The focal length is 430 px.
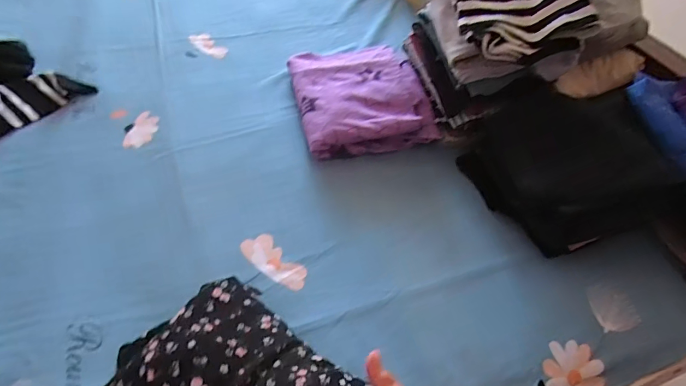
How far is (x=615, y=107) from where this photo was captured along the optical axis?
0.683 meters

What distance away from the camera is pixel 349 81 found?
0.824 meters

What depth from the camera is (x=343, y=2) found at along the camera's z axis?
1168 millimetres

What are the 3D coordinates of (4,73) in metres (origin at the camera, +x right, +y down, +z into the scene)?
(-0.662, -0.234, 0.839)

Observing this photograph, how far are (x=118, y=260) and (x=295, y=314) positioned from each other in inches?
10.33

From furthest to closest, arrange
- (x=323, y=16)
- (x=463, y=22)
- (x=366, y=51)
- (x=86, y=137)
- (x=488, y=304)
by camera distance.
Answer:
(x=323, y=16) → (x=366, y=51) → (x=86, y=137) → (x=463, y=22) → (x=488, y=304)

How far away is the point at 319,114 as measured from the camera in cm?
76.2

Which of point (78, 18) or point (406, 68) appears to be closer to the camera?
point (406, 68)

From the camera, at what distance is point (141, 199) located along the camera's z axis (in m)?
0.677

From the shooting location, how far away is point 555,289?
63.2 centimetres

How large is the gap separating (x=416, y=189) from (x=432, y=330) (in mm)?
242

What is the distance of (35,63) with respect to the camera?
34.60 inches

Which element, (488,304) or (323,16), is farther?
(323,16)

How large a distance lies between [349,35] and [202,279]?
0.703 m

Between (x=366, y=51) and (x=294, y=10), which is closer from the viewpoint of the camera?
(x=366, y=51)

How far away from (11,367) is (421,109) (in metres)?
0.709

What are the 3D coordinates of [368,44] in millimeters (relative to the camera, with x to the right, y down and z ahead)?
(60, -350, 1007)

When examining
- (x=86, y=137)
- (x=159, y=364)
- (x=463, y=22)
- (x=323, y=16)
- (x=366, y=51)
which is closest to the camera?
(x=159, y=364)

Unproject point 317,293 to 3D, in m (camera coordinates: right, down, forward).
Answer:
(-0.035, 0.140, 0.598)

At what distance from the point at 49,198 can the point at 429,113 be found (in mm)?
649

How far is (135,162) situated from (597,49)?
2.824ft

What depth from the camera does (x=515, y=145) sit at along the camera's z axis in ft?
2.314

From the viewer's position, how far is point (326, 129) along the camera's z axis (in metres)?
0.734
